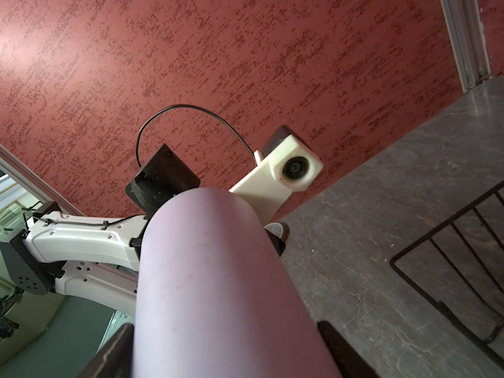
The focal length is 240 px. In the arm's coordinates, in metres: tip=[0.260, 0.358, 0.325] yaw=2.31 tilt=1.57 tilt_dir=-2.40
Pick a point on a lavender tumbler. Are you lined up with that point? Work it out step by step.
Lavender tumbler: pixel (209, 307)
Where the gripper would land if lowered straight down: (218, 336)
Gap right in the picture ≈ 0.013 m, after correcting for the viewing angle (in raw pixels, the point is left of the landing spot)
Gap up in the picture ≈ -0.009 m, after correcting for the viewing angle (in raw pixels, the point is above the landing spot)
Picture right, in the arm's axes = (cos(yaw), sin(yaw)) = (cos(2.31), sin(2.31)) = (-0.674, 0.739)
Picture up, in the arm's axes = (-sin(yaw), cos(yaw)) = (-0.739, -0.674)
Move = gap right × picture right + gap up × picture up = 0.013 × (-0.674, 0.739) + (-0.009) × (-0.739, -0.674) = (-0.002, 0.016) m
Goal = tip + move = (0.260, 0.358) + (-0.002, 0.016) = (0.258, 0.374) m
Distance to move = √((-0.002)² + 0.016²) = 0.016 m
Lined up (within 0.02 m)? 0.016 < 0.02, so yes
